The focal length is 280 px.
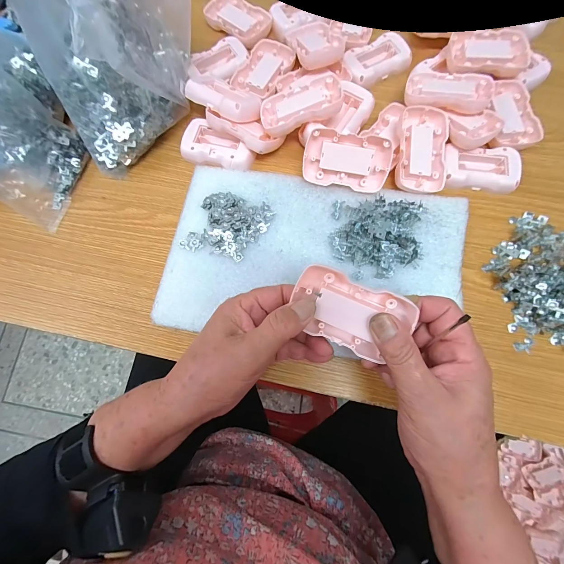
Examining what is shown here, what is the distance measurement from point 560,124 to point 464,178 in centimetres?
16.7

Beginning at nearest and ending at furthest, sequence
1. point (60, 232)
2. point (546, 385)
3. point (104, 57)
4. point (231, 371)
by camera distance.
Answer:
point (231, 371) → point (104, 57) → point (546, 385) → point (60, 232)

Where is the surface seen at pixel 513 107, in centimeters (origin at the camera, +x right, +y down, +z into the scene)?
(27.5, -20.8, 33.3)

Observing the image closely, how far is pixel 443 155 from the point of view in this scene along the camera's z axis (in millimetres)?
309

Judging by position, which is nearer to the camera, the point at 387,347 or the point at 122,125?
the point at 387,347

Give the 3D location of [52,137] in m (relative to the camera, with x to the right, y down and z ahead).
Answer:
(-0.257, -0.161, 0.313)

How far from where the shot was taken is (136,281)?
0.305m

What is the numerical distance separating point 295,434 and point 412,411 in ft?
1.092

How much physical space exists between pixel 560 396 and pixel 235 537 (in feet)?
1.056

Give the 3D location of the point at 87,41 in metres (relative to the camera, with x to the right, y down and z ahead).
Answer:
(-0.146, -0.181, 0.211)

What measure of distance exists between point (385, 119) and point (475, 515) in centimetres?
37.7

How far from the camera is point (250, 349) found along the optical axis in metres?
0.189

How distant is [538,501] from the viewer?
0.658m

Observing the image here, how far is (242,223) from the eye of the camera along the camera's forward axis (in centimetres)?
30.1

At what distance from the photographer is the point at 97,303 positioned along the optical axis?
302mm

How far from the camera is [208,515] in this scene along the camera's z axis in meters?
0.234

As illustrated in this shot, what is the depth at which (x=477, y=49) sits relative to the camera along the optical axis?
332 millimetres

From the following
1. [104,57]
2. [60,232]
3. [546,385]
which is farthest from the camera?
[60,232]

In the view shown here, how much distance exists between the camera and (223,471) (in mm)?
298

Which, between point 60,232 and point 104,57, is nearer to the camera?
point 104,57

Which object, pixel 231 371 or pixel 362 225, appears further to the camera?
pixel 362 225

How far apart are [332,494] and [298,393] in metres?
0.707

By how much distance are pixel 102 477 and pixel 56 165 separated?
1.089ft
